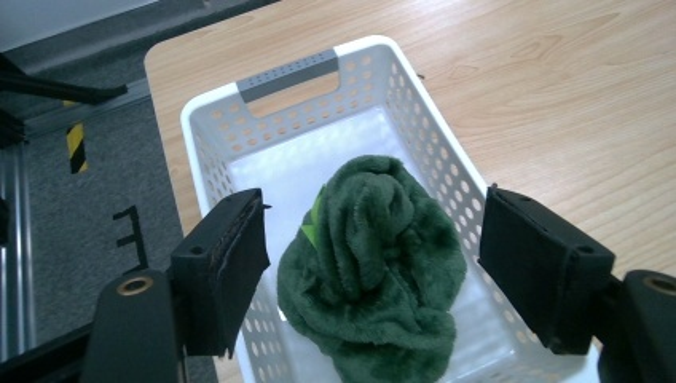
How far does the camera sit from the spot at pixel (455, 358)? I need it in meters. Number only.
0.242

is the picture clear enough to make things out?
yes, it's bright enough and fairly clear, though a little soft and grainy.

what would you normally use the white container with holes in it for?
it's normally used for storing or carrying things like laundry or household bits.

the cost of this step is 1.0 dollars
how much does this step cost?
1.0 dollars

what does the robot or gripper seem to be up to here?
it seems to be picking up or dropping off a fluffy green cloth.

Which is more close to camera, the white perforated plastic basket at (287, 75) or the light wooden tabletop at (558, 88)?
white perforated plastic basket

